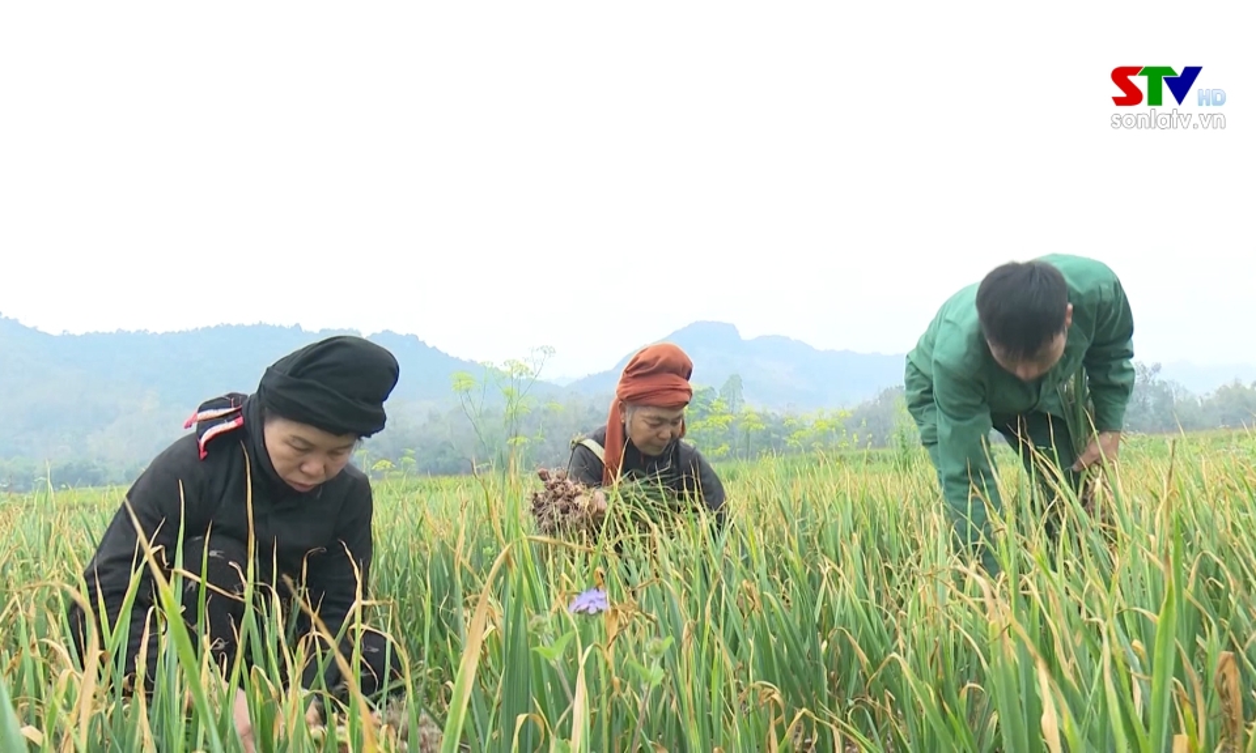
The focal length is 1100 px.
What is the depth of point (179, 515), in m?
1.846
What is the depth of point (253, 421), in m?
1.851
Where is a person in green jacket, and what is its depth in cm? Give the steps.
Position in the image: (1019, 377)
Opposite edges: (943, 494), (1098, 262)
Size in pixels = sqrt((1098 - 943)**2 + (494 - 262)**2) = 279 px
True size ~ 57.7 cm
Distance from the camera = focal length * true size / size in pixels = 1100 * 57.7 / 279 = 227.5 cm
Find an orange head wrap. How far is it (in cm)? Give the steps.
Position in the image: (646, 388)
Opposite edges: (602, 481), (677, 347)
Size in pixels = sqrt((677 - 602)**2 + (481 - 347)**2) = 154 px
True size ~ 36.9 cm
Distance from the camera = focal length * true size / size in pixels = 1100 * 36.9 / 154 = 263.6 cm
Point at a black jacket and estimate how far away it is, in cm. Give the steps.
Position in the image: (228, 517)
Opposite edges: (110, 524), (369, 517)
Size in pixels = sqrt((369 - 110)**2 + (524 - 517)**2) = 259 px
True size ~ 44.0 cm
Distance from the camera = focal length * true size / size in pixels = 1100 * 44.0 / 259 = 186.9 cm
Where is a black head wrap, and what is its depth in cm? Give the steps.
Position in the image: (332, 386)
Opposite edges: (258, 390), (395, 382)
Size in pixels = sqrt((395 - 258)**2 + (390 - 382)**2) = 137 px
True size ~ 22.2 cm
Distance from the camera = focal length * true size / size in pixels = 1100 * 22.2 / 137 = 178.2 cm
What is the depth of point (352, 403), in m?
1.760
